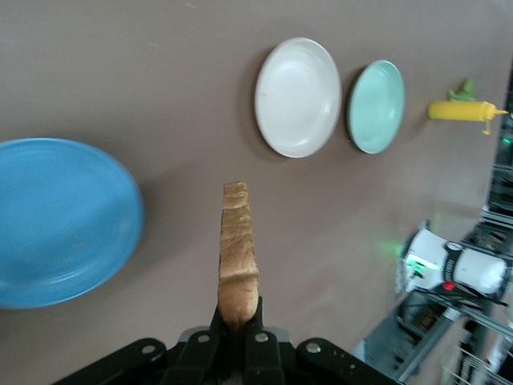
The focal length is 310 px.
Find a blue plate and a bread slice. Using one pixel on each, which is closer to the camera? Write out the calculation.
Blue plate: pixel (72, 202), depth ≈ 37.8 cm
Bread slice: pixel (237, 289), depth ≈ 13.2 cm
Compare the depths: 13.2 < 37.8
Closer: bread slice
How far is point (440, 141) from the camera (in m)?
1.008
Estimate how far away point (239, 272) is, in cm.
13.9
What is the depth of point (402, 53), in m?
0.748
